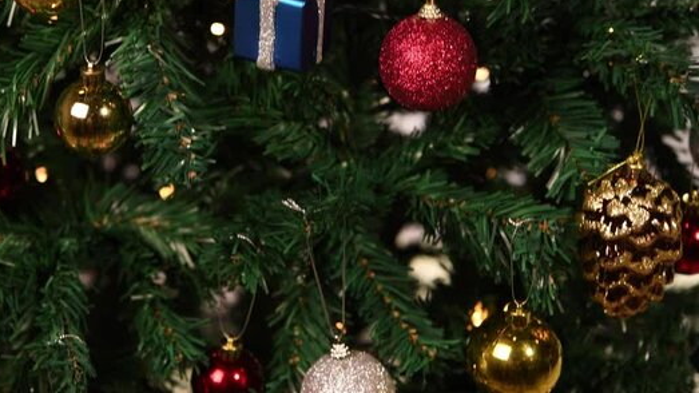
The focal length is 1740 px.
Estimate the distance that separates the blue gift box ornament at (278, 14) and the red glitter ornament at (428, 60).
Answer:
9.2 cm.
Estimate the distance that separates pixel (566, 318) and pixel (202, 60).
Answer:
30.2 cm.
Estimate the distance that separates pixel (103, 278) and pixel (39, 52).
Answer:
21.3 cm.
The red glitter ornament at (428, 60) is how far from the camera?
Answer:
101.6 cm.
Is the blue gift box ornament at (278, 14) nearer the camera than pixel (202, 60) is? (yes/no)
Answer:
Yes.
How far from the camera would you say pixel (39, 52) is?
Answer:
107.3 cm.
